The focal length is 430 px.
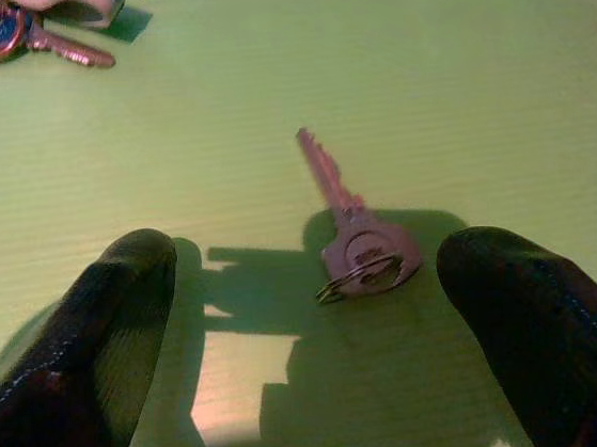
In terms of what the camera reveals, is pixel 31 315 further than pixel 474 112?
No

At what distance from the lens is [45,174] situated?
116 mm

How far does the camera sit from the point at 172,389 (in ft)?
0.321

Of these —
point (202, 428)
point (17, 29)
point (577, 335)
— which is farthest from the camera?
point (17, 29)

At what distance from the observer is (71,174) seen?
0.117 m

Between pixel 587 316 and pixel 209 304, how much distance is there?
3.05 inches

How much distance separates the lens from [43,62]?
12.8cm

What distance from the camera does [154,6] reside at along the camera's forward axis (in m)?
0.138

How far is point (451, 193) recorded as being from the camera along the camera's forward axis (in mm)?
125

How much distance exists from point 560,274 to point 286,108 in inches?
3.38

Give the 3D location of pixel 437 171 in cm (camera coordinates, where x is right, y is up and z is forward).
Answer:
(4.0, 1.5, 12.7)

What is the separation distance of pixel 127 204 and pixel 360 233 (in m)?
0.063

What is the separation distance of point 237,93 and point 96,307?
8.5cm

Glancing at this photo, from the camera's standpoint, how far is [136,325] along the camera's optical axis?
73mm

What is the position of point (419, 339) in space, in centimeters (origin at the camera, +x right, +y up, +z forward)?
(2.9, -2.8, 10.5)

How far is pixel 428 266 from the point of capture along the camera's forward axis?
0.377ft

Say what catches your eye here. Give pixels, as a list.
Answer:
- small ring [333,289]

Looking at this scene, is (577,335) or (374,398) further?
(374,398)
